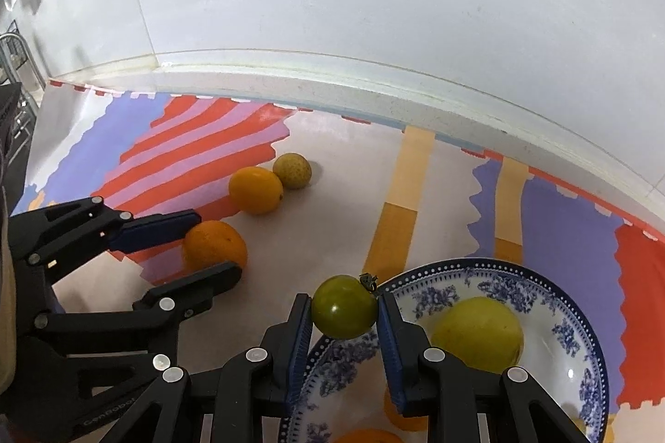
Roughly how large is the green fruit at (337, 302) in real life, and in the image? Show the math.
Physical size ≈ 2.7 cm
Edges: (320, 284), (364, 332)
Size in the image = √((364 − 320)² + (332 − 284)²) = 65 px
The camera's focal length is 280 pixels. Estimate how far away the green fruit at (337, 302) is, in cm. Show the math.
Depth = focal length × physical size ÷ size in the image = 280 × 2.7 ÷ 65 = 11.6 cm
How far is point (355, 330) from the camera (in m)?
0.11
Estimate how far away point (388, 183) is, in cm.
21.0
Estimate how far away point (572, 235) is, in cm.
18.5
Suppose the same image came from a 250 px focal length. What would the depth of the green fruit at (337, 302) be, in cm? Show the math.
Depth = focal length × physical size ÷ size in the image = 250 × 2.7 ÷ 65 = 10.4 cm
